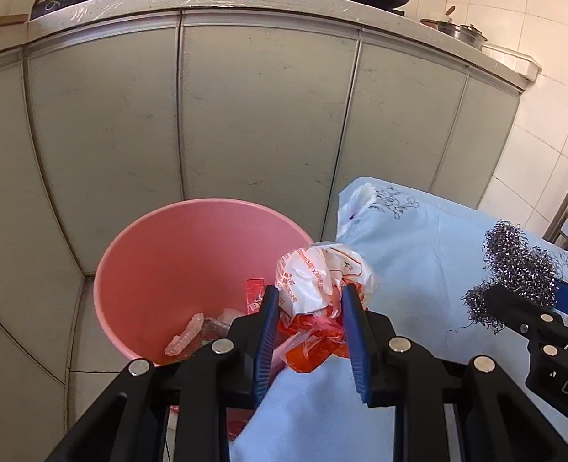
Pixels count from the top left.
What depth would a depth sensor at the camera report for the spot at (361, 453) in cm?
approximately 14.0 cm

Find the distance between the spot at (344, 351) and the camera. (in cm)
approximately 12.7 cm

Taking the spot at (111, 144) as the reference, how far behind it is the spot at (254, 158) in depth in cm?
approximately 13.2 cm

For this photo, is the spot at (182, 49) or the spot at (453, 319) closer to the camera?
the spot at (453, 319)

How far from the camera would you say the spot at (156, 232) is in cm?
approximately 31.2 cm

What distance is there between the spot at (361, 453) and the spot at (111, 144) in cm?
approximately 68.1 cm

